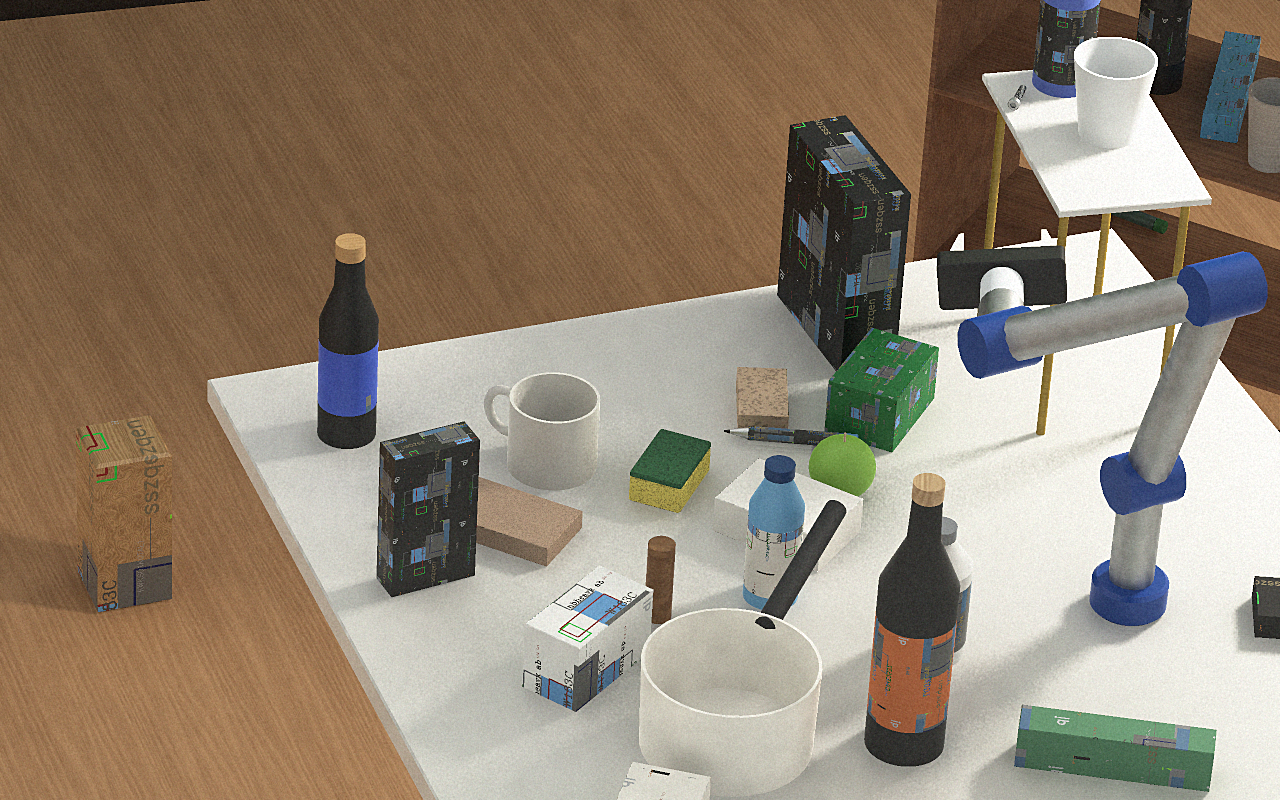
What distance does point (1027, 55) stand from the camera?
248.88 inches

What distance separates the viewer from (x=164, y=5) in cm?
786.1

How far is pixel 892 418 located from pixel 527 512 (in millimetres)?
403

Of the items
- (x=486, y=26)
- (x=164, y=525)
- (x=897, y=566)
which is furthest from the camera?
(x=486, y=26)

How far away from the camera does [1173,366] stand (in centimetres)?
497.7

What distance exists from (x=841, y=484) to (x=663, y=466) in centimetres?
17.9

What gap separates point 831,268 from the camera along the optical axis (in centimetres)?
548.7

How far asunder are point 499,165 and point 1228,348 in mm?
1565

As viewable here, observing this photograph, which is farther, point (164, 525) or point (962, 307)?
point (164, 525)

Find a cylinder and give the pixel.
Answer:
[661,576]

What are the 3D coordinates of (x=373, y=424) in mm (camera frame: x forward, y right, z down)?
(5372, -271, 25)

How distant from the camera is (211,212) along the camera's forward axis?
7392mm

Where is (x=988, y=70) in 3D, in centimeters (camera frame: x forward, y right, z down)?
(628.8, 41.5, -39.2)

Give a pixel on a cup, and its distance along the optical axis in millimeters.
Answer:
(1112, 89), 5317 millimeters

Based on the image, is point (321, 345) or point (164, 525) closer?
point (321, 345)

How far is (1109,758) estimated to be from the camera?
4964 mm

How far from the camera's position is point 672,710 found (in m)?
4.89

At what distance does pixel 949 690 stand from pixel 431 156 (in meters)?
2.72

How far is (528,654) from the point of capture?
197.85 inches
